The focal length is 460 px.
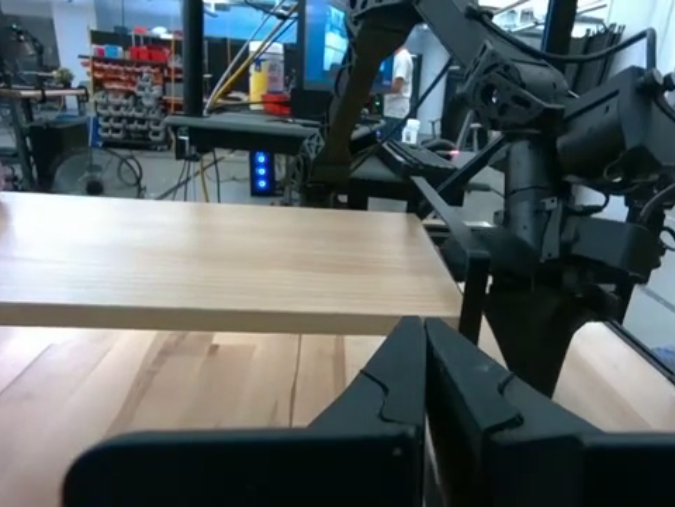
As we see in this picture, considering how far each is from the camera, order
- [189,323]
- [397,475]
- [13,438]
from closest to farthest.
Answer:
[397,475]
[189,323]
[13,438]

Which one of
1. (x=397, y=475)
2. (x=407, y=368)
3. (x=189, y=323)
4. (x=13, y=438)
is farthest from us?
(x=13, y=438)

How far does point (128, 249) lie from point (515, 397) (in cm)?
24.4

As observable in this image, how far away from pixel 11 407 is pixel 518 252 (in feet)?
1.16

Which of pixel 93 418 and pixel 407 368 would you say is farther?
pixel 93 418

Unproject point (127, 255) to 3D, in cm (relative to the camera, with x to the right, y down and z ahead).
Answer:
(-11.1, 0.1, 25.3)

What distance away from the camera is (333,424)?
0.196ft

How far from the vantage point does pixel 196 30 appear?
929 millimetres

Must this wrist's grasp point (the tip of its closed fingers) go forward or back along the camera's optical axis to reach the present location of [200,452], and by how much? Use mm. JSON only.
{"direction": "back", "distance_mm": 70}

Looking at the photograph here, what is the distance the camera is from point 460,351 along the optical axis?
0.08 meters

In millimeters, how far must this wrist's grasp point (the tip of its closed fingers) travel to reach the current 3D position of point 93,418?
292

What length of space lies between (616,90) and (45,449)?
417 mm

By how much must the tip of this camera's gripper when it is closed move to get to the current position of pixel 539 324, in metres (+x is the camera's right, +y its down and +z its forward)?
(0.110, 0.026, 0.175)

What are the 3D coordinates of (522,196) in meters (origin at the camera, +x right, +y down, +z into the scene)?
(0.129, -0.040, 0.305)

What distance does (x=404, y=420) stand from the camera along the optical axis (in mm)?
60

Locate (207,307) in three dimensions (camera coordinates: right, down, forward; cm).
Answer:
(-5.8, 2.5, 21.3)

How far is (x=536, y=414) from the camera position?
60mm

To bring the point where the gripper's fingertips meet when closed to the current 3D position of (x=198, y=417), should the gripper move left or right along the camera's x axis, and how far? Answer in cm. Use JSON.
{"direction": "left", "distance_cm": 11.5}

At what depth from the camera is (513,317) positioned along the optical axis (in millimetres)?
286

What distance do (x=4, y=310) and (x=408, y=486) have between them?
0.754 feet

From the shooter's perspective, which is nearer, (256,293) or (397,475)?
(397,475)

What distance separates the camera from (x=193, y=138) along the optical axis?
38.77 inches

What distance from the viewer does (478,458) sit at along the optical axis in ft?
0.20

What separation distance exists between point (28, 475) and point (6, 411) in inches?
2.67

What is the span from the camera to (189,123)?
3.211ft

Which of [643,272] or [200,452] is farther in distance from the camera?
[643,272]

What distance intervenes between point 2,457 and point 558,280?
356 mm
